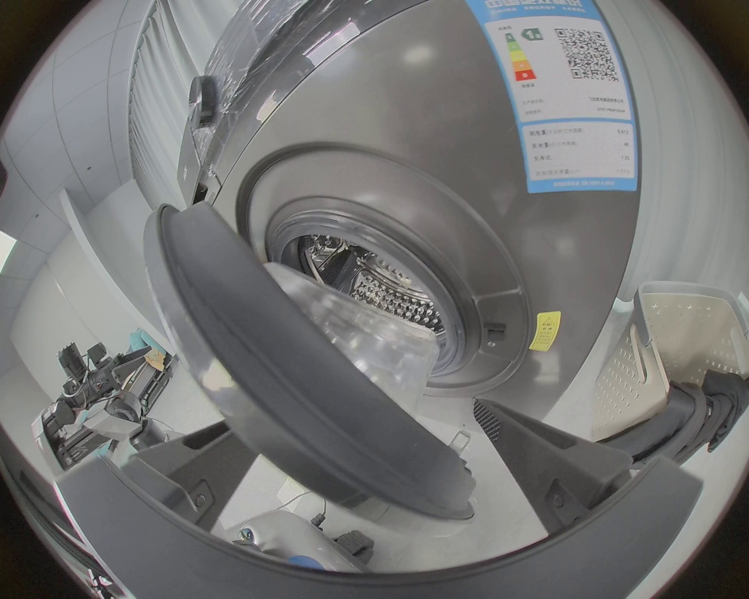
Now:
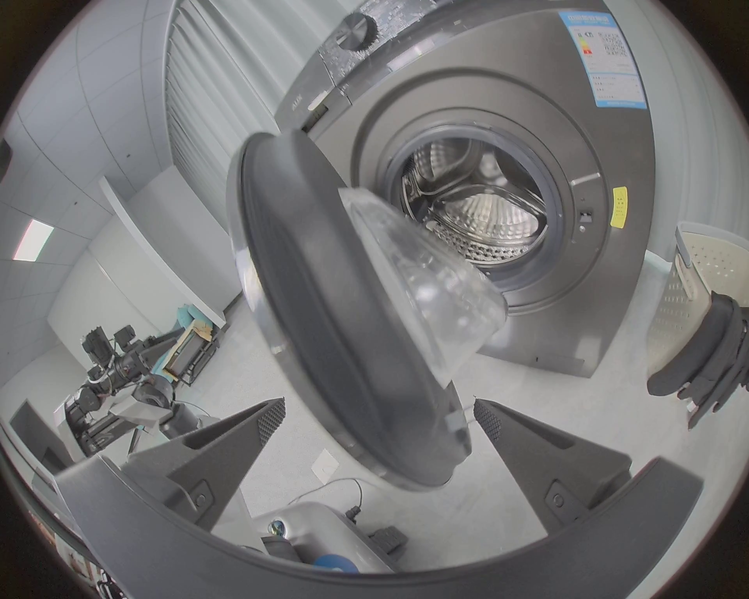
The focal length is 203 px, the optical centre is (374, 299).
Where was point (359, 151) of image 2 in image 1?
[245, 231]
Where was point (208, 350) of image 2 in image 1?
[161, 380]
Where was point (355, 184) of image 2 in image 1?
[253, 259]
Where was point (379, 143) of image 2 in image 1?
[259, 226]
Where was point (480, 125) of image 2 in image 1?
[346, 222]
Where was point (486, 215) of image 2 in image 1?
hidden
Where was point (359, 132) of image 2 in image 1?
[238, 213]
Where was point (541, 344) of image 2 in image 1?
[463, 417]
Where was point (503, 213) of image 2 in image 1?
hidden
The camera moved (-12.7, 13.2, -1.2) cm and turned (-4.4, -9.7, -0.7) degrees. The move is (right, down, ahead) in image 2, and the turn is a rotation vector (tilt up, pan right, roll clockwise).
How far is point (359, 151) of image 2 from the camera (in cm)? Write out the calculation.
Match in image 1: (245, 231)
Lens distortion: too large to triangulate
Estimated depth ≈ 31.5 cm
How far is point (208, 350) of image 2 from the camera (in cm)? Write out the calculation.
Match in image 1: (161, 380)
Lens distortion: too large to triangulate
Estimated depth ≈ 189.8 cm
